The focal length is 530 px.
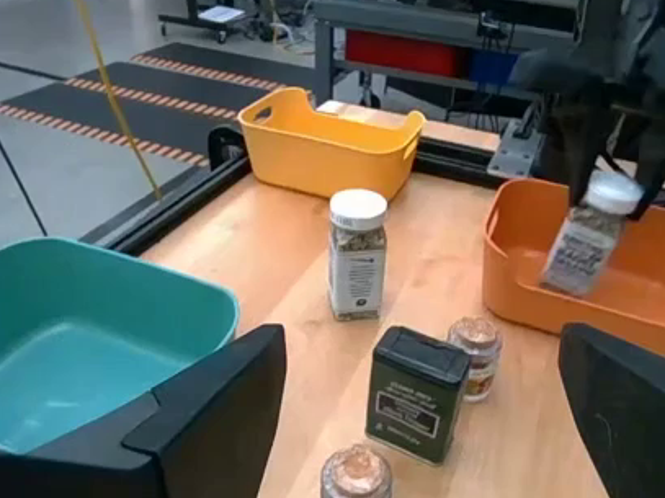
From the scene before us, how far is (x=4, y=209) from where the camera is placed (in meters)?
2.19

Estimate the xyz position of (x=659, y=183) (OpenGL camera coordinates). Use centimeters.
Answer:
(24.9, 5.0, -38.6)

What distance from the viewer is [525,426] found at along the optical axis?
37.0cm

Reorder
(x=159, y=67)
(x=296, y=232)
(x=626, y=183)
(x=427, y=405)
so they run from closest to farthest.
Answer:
(x=427, y=405)
(x=626, y=183)
(x=296, y=232)
(x=159, y=67)

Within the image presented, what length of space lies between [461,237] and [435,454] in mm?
282

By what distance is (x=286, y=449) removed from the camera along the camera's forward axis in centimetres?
35.6

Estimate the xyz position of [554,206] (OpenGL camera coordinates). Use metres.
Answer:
(0.226, 0.043, -0.524)

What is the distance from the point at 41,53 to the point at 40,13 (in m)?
1.16

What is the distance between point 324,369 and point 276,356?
327 millimetres

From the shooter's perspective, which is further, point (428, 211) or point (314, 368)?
point (428, 211)

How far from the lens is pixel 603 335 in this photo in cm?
9.2

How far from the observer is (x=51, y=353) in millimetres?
423

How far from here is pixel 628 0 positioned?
1.277 ft

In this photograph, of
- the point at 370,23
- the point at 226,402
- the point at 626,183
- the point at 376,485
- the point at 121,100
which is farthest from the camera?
the point at 121,100

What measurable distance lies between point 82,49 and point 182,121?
5.260 ft

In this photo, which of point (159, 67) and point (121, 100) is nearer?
point (121, 100)

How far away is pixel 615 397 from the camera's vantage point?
0.08m

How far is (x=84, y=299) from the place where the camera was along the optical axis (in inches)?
16.88

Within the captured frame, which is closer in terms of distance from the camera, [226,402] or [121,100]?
[226,402]

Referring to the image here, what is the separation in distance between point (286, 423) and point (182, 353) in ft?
0.33

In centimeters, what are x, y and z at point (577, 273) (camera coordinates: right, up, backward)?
(20.7, -2.1, -43.1)

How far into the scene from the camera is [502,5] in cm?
165.5

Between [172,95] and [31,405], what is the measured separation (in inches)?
118.20
